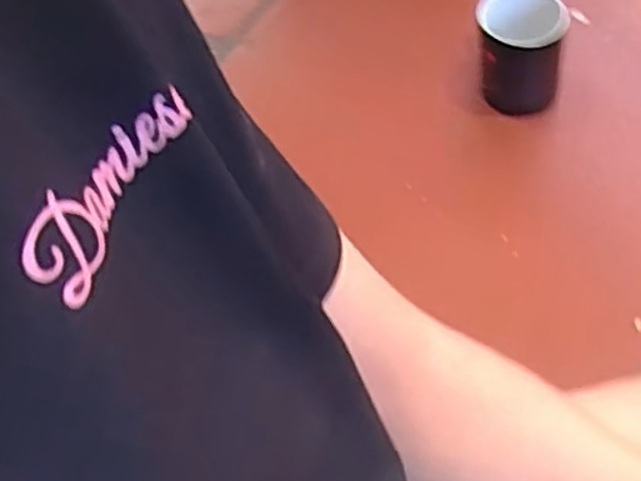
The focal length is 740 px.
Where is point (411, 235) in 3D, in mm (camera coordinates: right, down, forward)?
(81, -5, 636)

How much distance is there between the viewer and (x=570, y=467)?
12.53 inches

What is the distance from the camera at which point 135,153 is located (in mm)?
237

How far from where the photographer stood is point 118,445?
21.2 centimetres

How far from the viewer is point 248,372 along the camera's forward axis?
24.8 cm

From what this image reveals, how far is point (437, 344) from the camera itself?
345 mm

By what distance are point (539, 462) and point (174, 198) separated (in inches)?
7.62

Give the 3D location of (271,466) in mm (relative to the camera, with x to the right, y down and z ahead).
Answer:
(-12, 71, 252)

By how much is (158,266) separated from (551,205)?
18.33 inches

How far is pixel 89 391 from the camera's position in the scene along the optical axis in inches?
8.26

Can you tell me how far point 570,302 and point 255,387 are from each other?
1.287 ft

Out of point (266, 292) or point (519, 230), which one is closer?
point (266, 292)

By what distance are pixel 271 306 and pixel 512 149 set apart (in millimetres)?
464

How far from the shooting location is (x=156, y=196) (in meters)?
0.240

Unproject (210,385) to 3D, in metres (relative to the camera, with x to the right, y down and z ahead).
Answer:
(-0.029, 0.041, 0.235)

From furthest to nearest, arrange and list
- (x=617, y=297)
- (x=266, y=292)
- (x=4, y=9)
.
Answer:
(x=617, y=297)
(x=266, y=292)
(x=4, y=9)

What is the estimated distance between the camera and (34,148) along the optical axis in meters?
0.208

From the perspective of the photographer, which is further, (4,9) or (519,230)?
(519,230)

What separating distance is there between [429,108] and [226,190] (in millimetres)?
510

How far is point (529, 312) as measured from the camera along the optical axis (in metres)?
0.588

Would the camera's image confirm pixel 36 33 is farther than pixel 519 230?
No

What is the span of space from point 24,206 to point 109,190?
1.19 inches

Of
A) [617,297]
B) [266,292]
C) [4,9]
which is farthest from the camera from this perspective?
[617,297]
